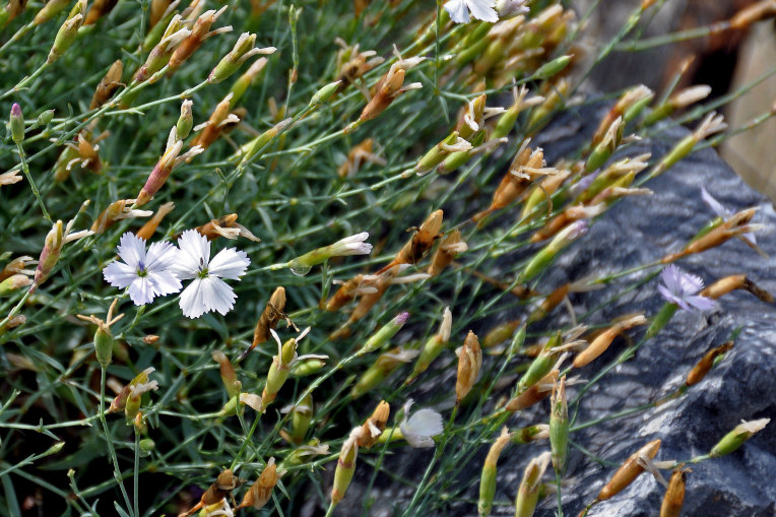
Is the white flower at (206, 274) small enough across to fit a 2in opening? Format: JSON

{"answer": true}

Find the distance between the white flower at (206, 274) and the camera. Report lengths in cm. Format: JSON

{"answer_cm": 39.8}

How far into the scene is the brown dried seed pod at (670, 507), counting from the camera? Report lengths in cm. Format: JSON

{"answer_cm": 37.6}

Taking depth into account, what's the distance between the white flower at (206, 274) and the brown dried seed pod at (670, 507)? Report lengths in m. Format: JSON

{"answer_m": 0.119}

